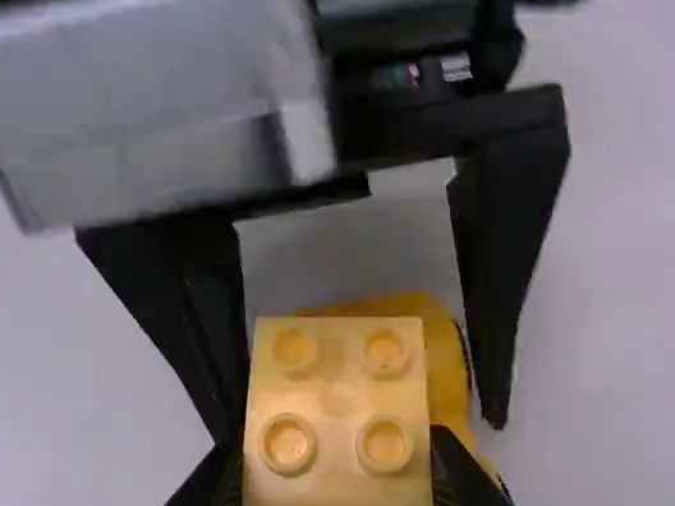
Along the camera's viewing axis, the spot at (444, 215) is 204 mm out.
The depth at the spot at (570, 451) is 150 mm.
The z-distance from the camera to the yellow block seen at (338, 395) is 89 mm.
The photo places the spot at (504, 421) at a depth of 139 mm.
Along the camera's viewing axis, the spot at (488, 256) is 119 mm out.
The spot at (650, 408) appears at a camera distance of 154 mm.
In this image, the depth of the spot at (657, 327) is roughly 168 mm.
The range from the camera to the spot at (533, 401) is 159 mm.
